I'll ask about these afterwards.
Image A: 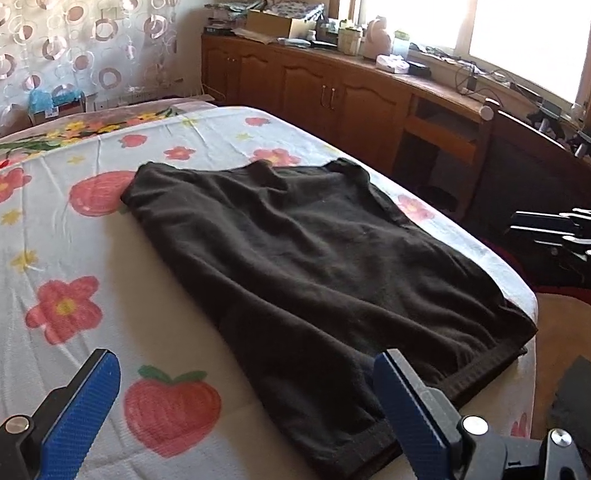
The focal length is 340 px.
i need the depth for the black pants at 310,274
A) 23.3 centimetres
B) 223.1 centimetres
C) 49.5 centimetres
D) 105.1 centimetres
A
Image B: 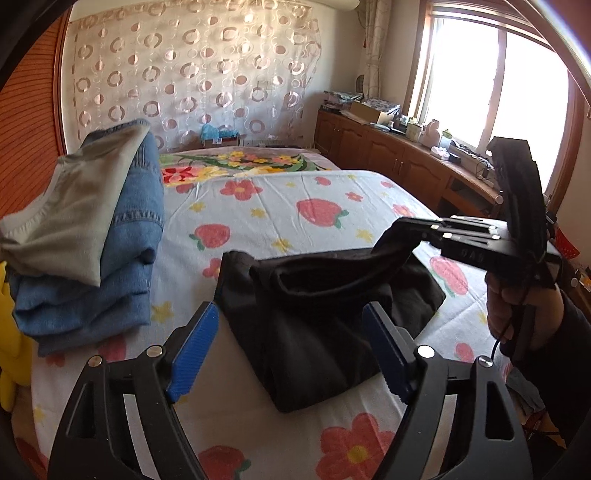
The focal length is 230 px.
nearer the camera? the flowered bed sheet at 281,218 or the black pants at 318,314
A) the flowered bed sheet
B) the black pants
B
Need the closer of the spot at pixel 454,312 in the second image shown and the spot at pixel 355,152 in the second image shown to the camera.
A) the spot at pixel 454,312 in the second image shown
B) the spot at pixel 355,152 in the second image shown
A
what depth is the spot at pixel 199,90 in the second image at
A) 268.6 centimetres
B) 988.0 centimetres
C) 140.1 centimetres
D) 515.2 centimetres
C
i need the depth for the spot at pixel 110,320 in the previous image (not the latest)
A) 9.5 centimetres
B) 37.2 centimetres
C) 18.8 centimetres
C
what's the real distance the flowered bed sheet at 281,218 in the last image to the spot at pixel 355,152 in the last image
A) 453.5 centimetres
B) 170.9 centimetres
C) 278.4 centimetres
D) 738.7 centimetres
B
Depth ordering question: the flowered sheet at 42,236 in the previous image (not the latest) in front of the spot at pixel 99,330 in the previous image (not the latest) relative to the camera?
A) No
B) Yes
A
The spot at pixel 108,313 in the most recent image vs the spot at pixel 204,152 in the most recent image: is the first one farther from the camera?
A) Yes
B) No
B
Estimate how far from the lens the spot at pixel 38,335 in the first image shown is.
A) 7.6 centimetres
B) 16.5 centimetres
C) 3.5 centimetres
B
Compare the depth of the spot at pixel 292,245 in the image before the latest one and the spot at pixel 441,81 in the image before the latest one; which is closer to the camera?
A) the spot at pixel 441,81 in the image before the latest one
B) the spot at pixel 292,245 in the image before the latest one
B
